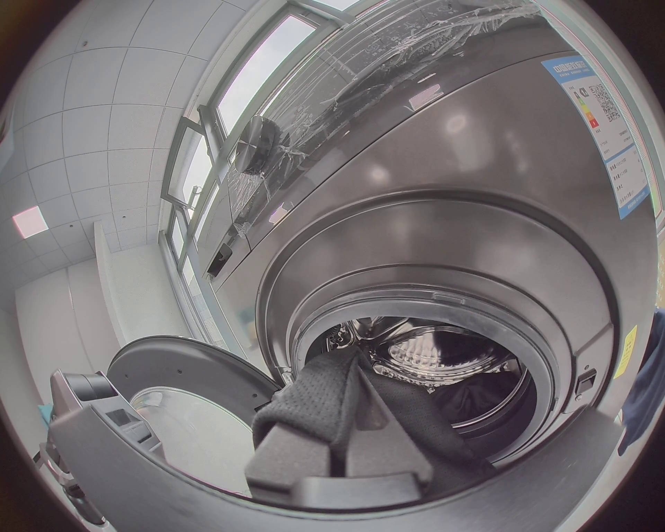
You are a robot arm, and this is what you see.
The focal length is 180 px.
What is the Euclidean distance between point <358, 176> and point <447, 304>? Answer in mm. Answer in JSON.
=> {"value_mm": 106}
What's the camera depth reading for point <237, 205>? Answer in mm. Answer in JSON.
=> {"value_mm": 187}
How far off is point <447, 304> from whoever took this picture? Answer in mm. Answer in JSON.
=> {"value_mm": 108}
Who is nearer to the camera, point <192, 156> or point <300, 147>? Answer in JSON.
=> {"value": "point <300, 147>"}
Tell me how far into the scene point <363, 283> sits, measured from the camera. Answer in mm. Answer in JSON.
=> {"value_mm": 147}
